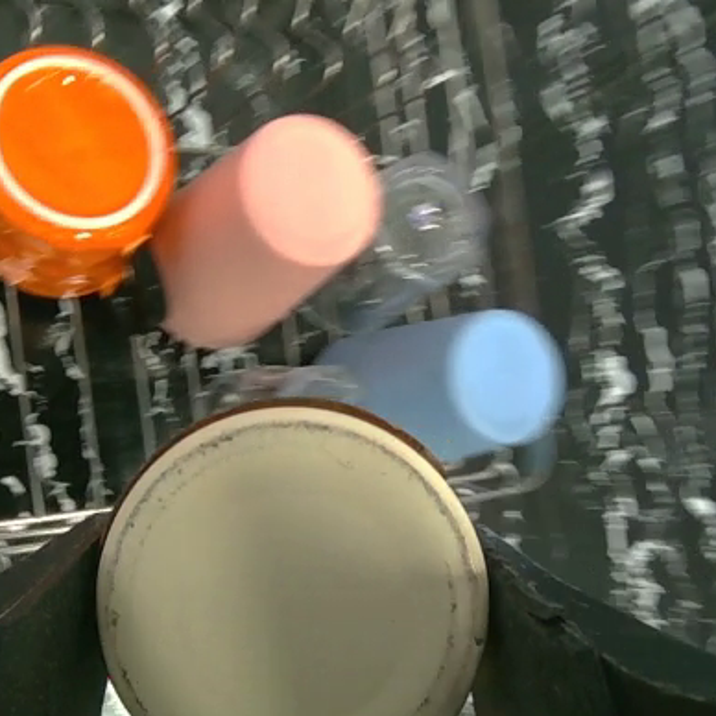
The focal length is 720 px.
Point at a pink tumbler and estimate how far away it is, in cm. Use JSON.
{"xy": [285, 211], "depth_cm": 27.7}
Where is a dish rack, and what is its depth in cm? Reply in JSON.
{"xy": [23, 414], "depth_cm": 38.1}
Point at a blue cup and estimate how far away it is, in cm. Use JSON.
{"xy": [473, 382], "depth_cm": 31.0}
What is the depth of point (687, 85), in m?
0.621
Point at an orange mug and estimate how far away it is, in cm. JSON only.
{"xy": [67, 161], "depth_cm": 28.9}
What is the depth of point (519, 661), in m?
0.111
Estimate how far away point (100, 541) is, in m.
0.130
